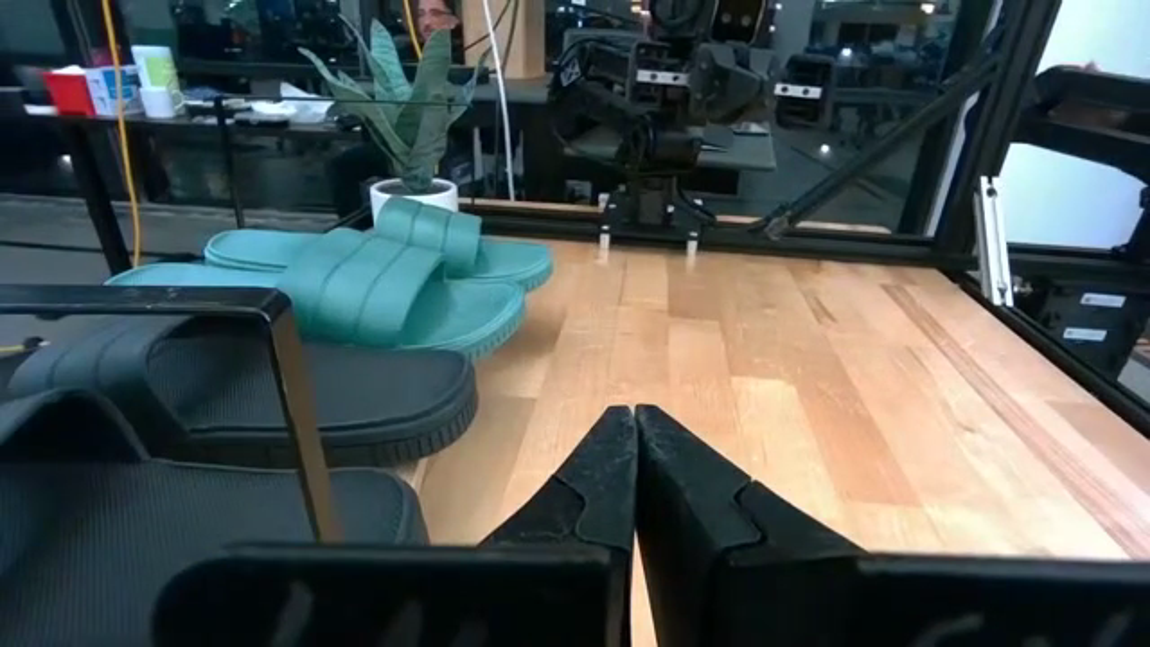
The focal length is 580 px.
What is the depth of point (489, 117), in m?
1.021
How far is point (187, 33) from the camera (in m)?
3.091
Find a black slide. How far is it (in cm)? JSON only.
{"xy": [182, 367], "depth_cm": 27.7}
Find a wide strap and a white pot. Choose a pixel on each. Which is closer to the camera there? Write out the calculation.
Wide strap: pixel (421, 225), depth ≈ 41.4 cm
White pot: pixel (444, 191), depth ≈ 68.6 cm
Comparison: 41.4 < 68.6
Closer: wide strap
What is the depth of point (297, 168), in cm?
323.4
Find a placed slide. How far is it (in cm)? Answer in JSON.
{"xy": [372, 295], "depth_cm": 33.8}
